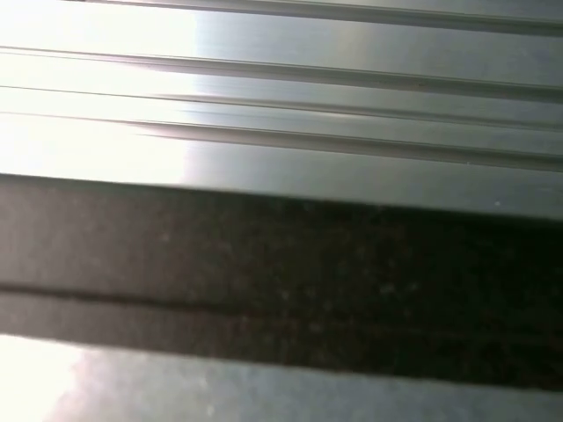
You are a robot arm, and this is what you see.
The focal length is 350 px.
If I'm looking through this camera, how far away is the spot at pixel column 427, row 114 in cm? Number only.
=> 19.5
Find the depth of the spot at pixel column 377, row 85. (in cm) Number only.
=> 19.7
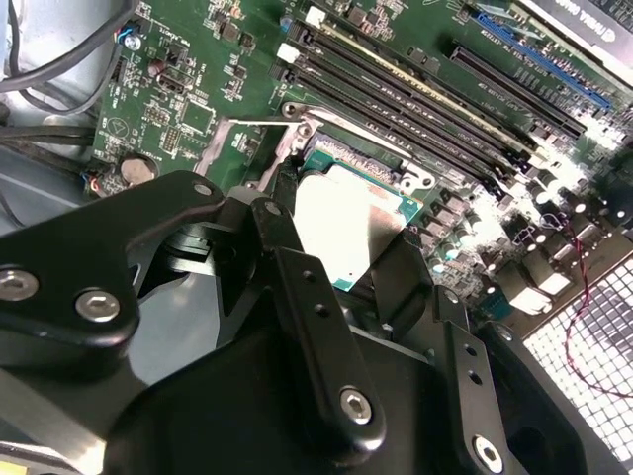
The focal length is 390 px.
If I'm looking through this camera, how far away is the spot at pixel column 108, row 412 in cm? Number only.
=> 5.9
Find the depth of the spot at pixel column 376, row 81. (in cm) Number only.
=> 20.6
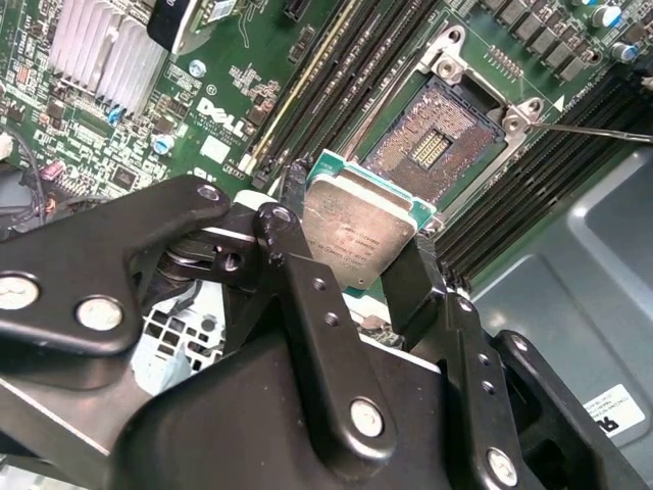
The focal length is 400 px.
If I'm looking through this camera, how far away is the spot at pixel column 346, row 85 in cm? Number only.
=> 19.6
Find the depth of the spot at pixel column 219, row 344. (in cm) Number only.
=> 29.9
